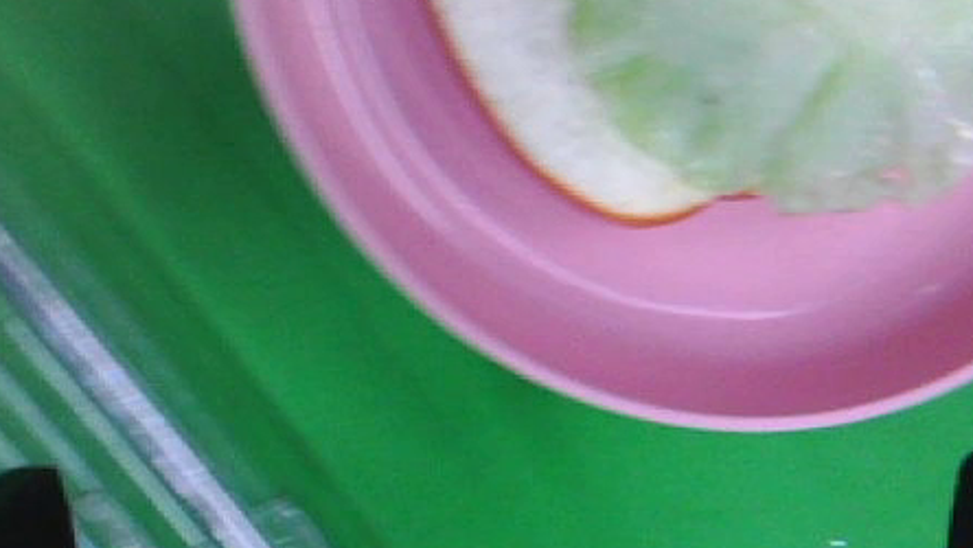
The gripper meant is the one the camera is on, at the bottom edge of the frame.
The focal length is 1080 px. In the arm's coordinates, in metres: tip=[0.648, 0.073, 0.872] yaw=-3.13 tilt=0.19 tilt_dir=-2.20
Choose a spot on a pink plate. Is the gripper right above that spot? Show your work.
Pink plate: at (746, 316)
Going straight down, the gripper lands at: (442, 299)
Gap right in the image ≈ 0.073 m
Gap up in the image ≈ -0.010 m
Image right, in the arm's axes = (cos(yaw), sin(yaw)) = (cos(-3.13), sin(-3.13)) = (-1.000, -0.012)
Image up, in the arm's axes = (-sin(yaw), cos(yaw)) = (0.012, -1.000)
Move = gap right × image right + gap up × image up = 0.073 × (-1.000, -0.012) + (-0.010) × (0.012, -1.000) = (-0.073, 0.009) m
New position = tip + move = (0.648, 0.073) + (-0.073, 0.009) = (0.575, 0.082) m
Length of the move = √((-0.073)² + 0.009²) = 0.074 m
Lined up (within 0.02 m)? 0.074 ≥ 0.02, so no
